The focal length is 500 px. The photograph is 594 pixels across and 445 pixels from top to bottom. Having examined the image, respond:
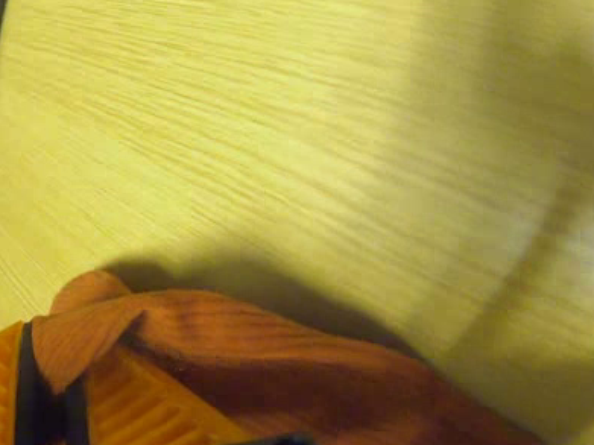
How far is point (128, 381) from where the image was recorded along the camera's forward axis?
11.0cm

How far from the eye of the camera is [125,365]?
4.65 inches

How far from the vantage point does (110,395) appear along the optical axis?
0.103m

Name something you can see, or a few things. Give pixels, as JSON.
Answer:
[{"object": "table", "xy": [365, 12]}]

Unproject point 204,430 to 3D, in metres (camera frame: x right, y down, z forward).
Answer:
(-0.014, 0.051, 0.097)

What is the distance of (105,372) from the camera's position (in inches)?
4.44

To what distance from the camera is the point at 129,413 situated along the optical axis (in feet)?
0.321

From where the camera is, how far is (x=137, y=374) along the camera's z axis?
4.53 inches

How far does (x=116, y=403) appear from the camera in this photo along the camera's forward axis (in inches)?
3.98

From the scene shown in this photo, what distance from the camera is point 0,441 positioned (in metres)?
0.076
